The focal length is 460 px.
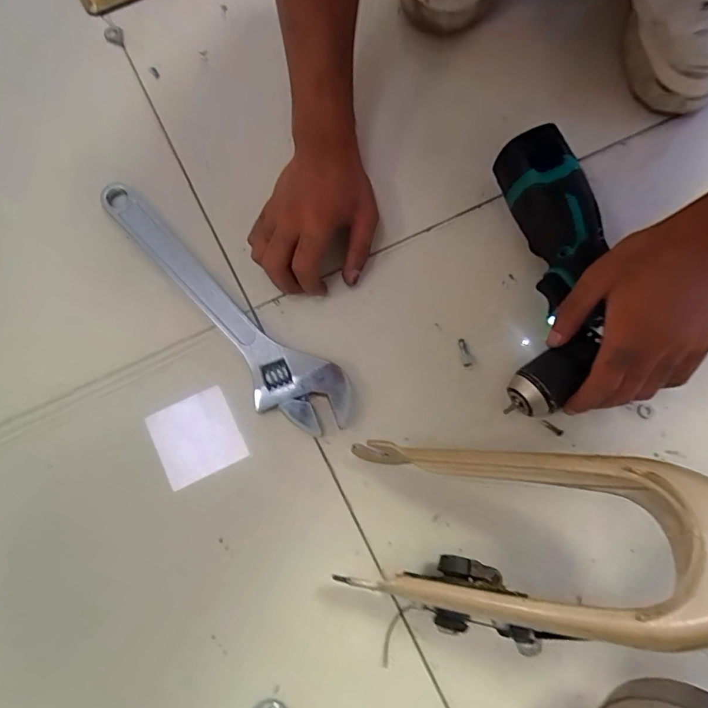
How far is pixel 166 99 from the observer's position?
45.9 centimetres

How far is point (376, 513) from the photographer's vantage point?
1.163ft

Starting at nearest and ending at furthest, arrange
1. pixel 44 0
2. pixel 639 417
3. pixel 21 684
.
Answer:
pixel 21 684 → pixel 639 417 → pixel 44 0

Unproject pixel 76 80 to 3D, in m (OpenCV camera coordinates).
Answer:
(-0.284, -0.277, 0.472)

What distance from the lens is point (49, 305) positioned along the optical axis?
41.3 cm

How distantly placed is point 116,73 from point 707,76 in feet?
1.95

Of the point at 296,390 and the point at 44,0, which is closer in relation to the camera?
the point at 296,390

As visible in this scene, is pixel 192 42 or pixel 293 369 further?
pixel 192 42

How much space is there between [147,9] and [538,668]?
2.245 feet

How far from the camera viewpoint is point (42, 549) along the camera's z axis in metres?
0.33

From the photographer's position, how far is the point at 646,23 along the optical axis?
460 millimetres

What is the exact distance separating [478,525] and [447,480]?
4.1cm

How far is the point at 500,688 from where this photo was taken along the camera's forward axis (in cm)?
32.3

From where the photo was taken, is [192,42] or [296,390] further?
[192,42]

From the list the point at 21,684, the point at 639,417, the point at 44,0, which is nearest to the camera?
the point at 21,684

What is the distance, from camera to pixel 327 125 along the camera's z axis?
38.7 centimetres

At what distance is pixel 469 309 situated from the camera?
411 millimetres

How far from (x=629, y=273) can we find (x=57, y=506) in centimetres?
46.0

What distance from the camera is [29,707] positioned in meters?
0.31

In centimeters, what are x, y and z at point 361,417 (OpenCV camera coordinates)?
(0.6, 5.3, 37.3)

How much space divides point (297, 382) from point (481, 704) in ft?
0.89

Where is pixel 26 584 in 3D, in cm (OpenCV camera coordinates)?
(-25.0, 17.6, 32.3)

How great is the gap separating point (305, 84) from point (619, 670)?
19.75 inches
